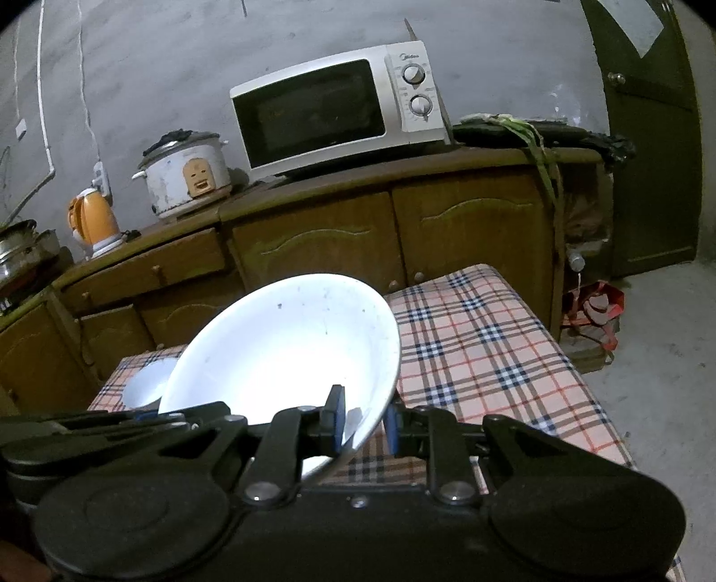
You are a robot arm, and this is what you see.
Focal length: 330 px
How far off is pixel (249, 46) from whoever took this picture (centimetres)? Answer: 84.5 centimetres, roughly.
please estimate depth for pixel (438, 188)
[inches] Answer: I'd say 25.2 inches.
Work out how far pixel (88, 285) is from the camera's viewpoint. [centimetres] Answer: Depth: 77.5 centimetres.
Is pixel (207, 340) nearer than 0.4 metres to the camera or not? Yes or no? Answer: yes
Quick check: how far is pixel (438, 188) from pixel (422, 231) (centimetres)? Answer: Best guess: 10.0 centimetres.
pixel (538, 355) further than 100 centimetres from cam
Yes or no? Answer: no
